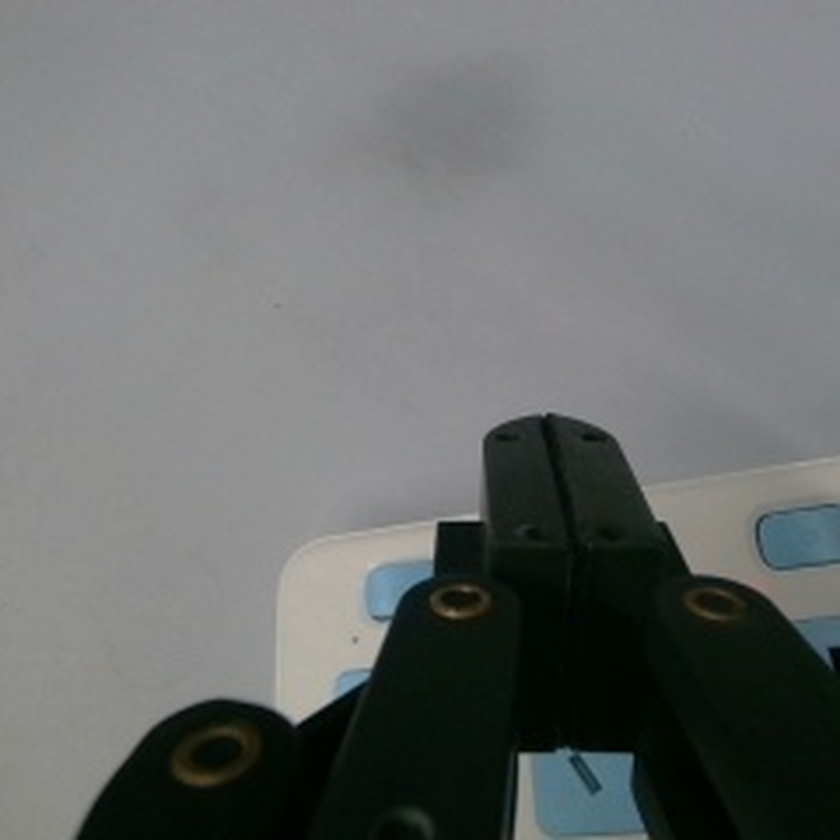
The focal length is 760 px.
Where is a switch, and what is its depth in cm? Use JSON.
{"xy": [806, 533], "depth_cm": 14.9}
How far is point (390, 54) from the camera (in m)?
0.27
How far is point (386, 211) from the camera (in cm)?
24.7
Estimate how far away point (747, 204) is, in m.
0.21
